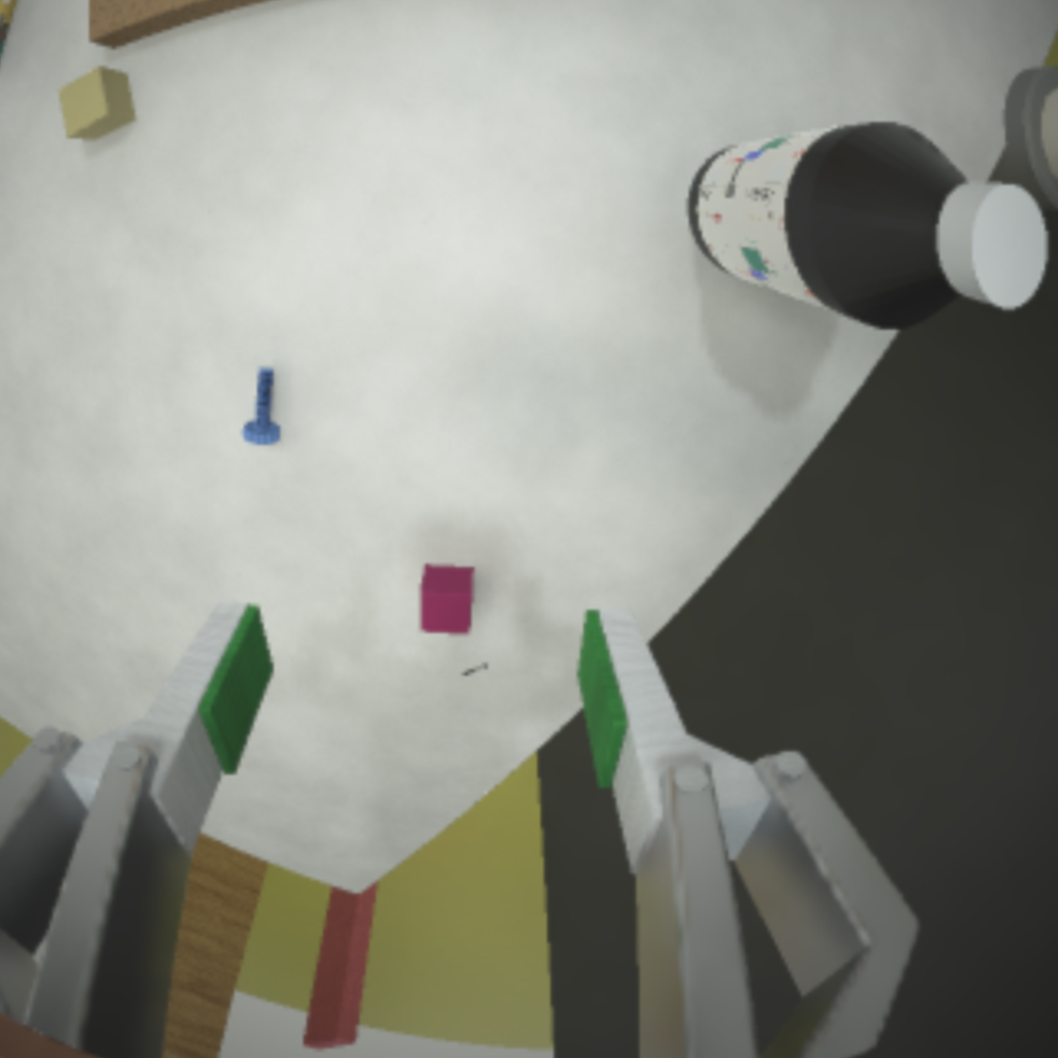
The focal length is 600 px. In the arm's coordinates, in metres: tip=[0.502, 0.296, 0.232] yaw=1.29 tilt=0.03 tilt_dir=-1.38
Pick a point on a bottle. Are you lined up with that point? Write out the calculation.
Bottle: pixel (865, 225)
Going straight down, the gripper lands at: (462, 373)
Gap right in the image ≈ 0.112 m
Gap up in the image ≈ 0.082 m
Image right, in the arm's axes = (cos(yaw), sin(yaw)) = (cos(1.29), sin(1.29)) = (0.277, 0.961)
Image up, in the arm's axes = (-sin(yaw), cos(yaw)) = (-0.961, 0.277)
Move = gap right · image right + gap up · image up = 0.112 · (0.277, 0.961) + 0.082 · (-0.961, 0.277) = (-0.048, 0.130) m
New position = tip + move = (0.502, 0.296) + (-0.048, 0.130) = (0.454, 0.426) m
Length of the move = √((-0.048)² + 0.130²) = 0.139 m
Lined up (within 0.02 m)? 0.139 ≥ 0.02, so no
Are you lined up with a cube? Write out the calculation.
Cube: pixel (446, 598)
Going straight down, the gripper lands at: (462, 373)
Gap right in the image ≈ -0.008 m
Gap up in the image ≈ -0.110 m
Image right, in the arm's axes = (cos(yaw), sin(yaw)) = (cos(1.29), sin(1.29)) = (0.277, 0.961)
Image up, in the arm's axes = (-sin(yaw), cos(yaw)) = (-0.961, 0.277)
Move = gap right · image right + gap up · image up = -0.008 · (0.277, 0.961) + (-0.110) · (-0.961, 0.277) = (0.103, -0.038) m
New position = tip + move = (0.502, 0.296) + (0.103, -0.038) = (0.605, 0.258) m
Length of the move = √(0.103² + (-0.038)²) = 0.110 m
Lined up (within 0.02 m)? 0.110 ≥ 0.02, so no
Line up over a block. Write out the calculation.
Block: pixel (97, 103)
Going straight down, the gripper lands at: (462, 373)
Gap right in the image ≈ -0.168 m
Gap up in the image ≈ 0.143 m
Image right, in the arm's axes = (cos(yaw), sin(yaw)) = (cos(1.29), sin(1.29)) = (0.277, 0.961)
Image up, in the arm's axes = (-sin(yaw), cos(yaw)) = (-0.961, 0.277)
Move = gap right · image right + gap up · image up = -0.168 · (0.277, 0.961) + 0.143 · (-0.961, 0.277) = (-0.184, -0.122) m
New position = tip + move = (0.502, 0.296) + (-0.184, -0.122) = (0.318, 0.174) m
Length of the move = √((-0.184)² + (-0.122)²) = 0.221 m
Lined up to begin with (within 0.02 m)? 0.221 ≥ 0.02, so no
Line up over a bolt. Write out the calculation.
Bolt: pixel (265, 423)
Going straight down, the gripper lands at: (462, 373)
Gap right in the image ≈ -0.097 m
Gap up in the image ≈ -0.022 m
Image right, in the arm's axes = (cos(yaw), sin(yaw)) = (cos(1.29), sin(1.29)) = (0.277, 0.961)
Image up, in the arm's axes = (-sin(yaw), cos(yaw)) = (-0.961, 0.277)
Move = gap right · image right + gap up · image up = -0.097 · (0.277, 0.961) + (-0.022) · (-0.961, 0.277) = (-0.006, -0.099) m
New position = tip + move = (0.502, 0.296) + (-0.006, -0.099) = (0.496, 0.197) m
Length of the move = √((-0.006)² + (-0.099)²) = 0.099 m
Lined up to begin with (within 0.02 m)? 0.099 ≥ 0.02, so no
